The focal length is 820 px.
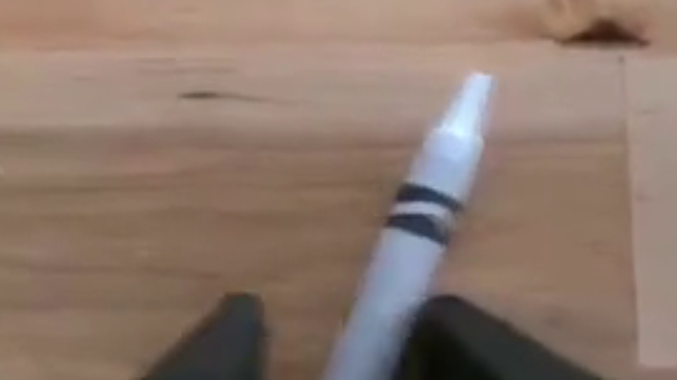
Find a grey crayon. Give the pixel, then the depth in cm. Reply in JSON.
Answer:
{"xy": [408, 237], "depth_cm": 11.0}

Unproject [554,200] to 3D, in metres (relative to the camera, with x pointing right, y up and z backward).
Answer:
(0.030, -0.001, -0.117)

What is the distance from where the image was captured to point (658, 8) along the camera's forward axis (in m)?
0.122

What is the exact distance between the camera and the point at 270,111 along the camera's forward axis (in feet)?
0.383

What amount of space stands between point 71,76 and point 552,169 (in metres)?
0.070

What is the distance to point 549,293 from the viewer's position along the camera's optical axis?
114 mm

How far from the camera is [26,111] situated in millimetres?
115

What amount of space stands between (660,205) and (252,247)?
0.057 m

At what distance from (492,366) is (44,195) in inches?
2.63

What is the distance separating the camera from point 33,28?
0.384 ft

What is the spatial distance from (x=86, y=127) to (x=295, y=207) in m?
0.032

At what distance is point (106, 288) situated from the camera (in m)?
0.111

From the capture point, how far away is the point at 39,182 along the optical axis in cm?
11.3

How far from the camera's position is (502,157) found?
0.385ft

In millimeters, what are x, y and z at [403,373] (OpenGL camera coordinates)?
(9, -25, -111)
